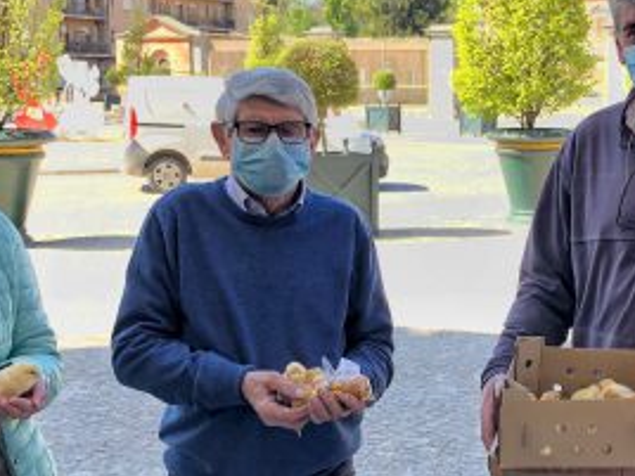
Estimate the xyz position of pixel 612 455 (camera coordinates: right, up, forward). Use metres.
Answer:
(0.60, -0.44, 2.36)

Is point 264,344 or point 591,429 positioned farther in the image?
point 264,344

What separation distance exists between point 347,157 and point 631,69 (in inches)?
449

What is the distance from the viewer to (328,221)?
313 cm

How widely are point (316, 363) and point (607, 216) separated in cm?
83

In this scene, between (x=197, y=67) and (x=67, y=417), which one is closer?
(x=67, y=417)

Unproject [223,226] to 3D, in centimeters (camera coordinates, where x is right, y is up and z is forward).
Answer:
(-23, 3, 306)

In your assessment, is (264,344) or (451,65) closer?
(264,344)

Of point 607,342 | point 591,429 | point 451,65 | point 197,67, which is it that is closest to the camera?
point 591,429

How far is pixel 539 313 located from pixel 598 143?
48cm

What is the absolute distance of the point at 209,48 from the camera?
7167 centimetres

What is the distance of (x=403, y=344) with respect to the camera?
29.1 feet

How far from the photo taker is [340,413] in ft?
8.98

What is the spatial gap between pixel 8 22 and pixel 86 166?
10.7 meters

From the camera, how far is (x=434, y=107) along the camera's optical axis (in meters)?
46.4

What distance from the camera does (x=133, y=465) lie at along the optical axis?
20.4 feet

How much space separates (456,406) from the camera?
7132mm

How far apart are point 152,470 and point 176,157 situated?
587 inches

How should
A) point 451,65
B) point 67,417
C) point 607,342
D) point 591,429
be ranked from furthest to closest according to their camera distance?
point 451,65
point 67,417
point 607,342
point 591,429

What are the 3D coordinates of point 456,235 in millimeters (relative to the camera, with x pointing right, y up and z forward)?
(1719, 29, 14667)

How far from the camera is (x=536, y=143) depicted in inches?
575

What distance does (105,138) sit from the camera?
117 ft

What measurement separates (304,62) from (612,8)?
2000 cm
